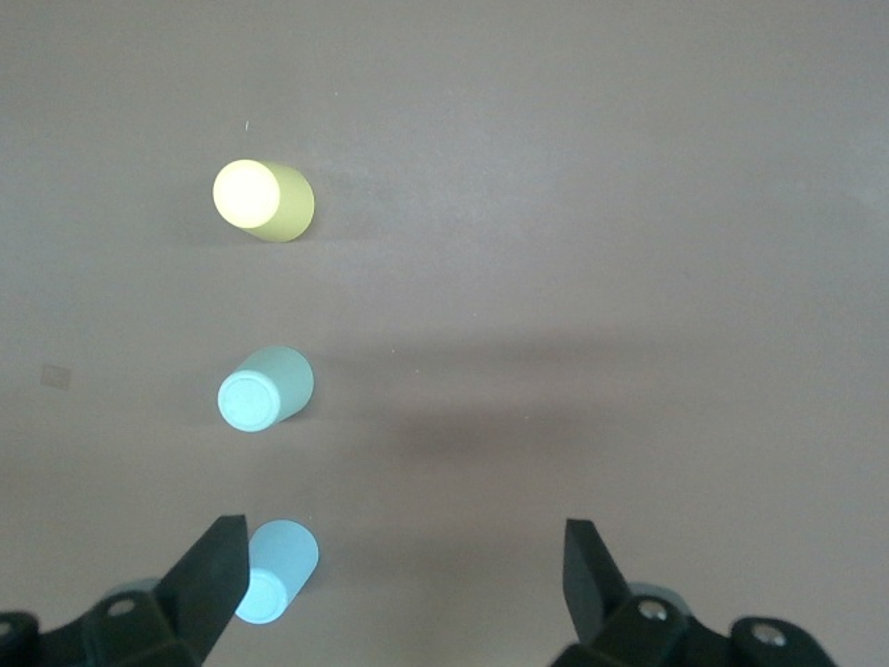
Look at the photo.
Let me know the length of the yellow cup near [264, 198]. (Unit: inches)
3.8 inches
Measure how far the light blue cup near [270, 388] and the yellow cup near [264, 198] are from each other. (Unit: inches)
6.4 inches
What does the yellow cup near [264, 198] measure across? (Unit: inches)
2.5 inches
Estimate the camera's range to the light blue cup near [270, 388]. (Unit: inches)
18.6 inches
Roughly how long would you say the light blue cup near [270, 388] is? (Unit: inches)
3.9 inches
